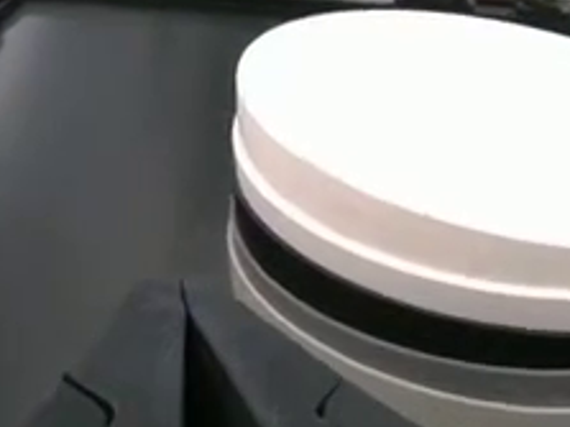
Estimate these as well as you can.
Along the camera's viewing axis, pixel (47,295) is fourteen inches out.
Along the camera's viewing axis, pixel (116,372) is three inches out.
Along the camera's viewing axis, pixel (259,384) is three inches out.
